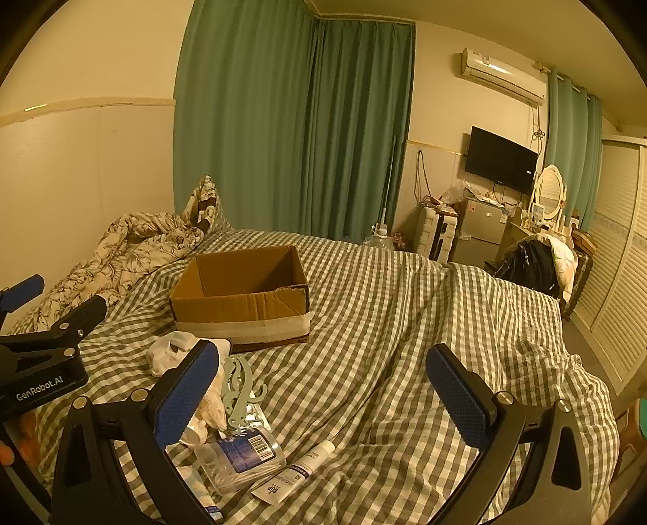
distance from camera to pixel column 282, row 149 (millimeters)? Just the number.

1757

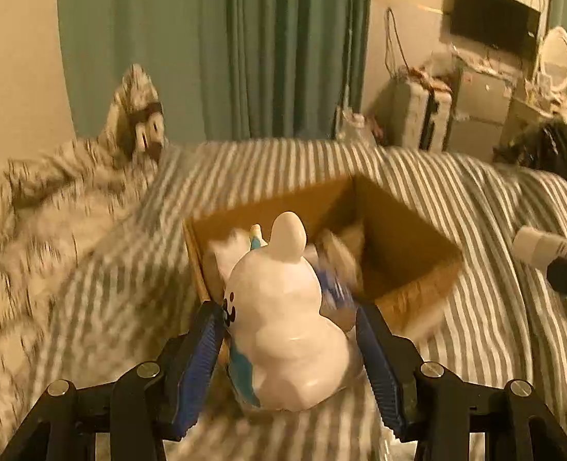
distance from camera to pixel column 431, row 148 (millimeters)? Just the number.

1761

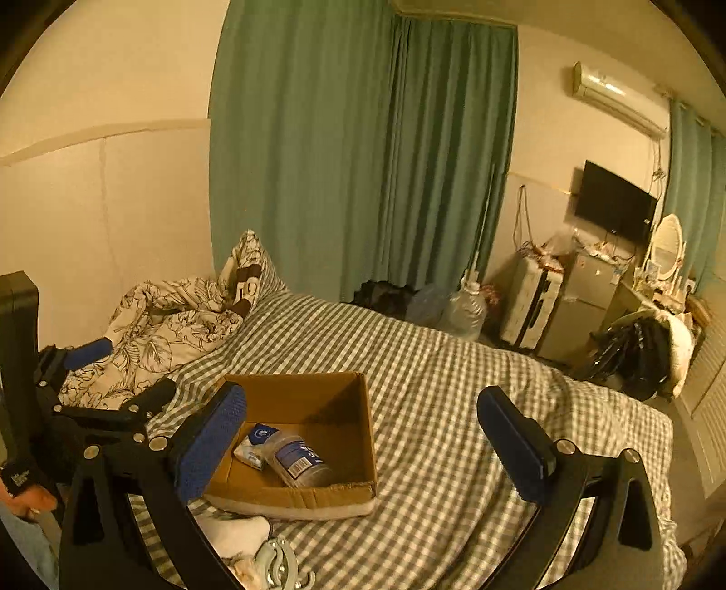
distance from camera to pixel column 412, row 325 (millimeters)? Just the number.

703

